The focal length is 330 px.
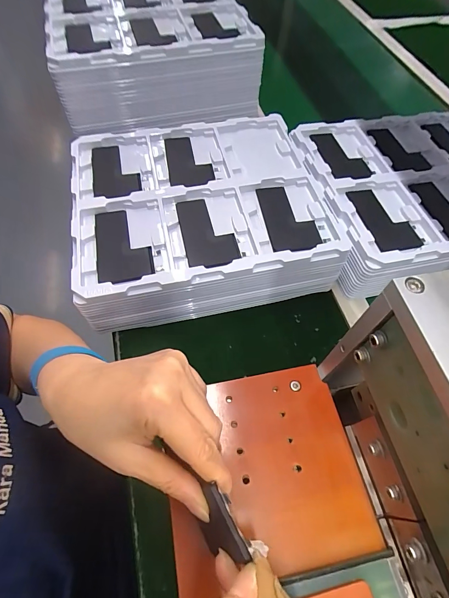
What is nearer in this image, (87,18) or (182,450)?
(182,450)

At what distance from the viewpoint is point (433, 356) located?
0.149m

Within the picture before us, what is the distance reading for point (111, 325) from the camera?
39.3 cm

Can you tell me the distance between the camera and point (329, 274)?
411 mm

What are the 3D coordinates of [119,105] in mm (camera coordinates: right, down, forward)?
(-176, -326, 547)

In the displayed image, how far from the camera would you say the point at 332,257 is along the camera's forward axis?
381 mm

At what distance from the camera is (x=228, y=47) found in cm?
48.9

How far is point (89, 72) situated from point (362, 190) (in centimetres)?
45.1

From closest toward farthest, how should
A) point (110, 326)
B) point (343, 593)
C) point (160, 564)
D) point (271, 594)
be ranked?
1. point (271, 594)
2. point (343, 593)
3. point (160, 564)
4. point (110, 326)

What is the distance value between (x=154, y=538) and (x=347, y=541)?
187mm

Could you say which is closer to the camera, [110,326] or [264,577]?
[264,577]

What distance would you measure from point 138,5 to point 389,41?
86.9 cm

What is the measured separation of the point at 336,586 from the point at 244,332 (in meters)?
0.261

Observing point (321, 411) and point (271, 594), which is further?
point (321, 411)

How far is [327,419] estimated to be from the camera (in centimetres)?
26.0

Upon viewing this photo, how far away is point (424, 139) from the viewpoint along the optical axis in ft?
1.749

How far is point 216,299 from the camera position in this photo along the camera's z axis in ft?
1.308

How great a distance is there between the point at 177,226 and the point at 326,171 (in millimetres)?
233

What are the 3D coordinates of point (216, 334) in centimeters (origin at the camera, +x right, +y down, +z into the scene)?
(-1.0, 4.6, 41.8)

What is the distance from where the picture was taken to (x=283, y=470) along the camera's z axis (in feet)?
0.791

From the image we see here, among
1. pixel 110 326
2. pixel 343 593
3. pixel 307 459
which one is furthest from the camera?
pixel 110 326

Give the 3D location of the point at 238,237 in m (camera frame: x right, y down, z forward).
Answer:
(0.017, -0.075, 0.397)

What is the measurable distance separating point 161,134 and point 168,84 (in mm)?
90
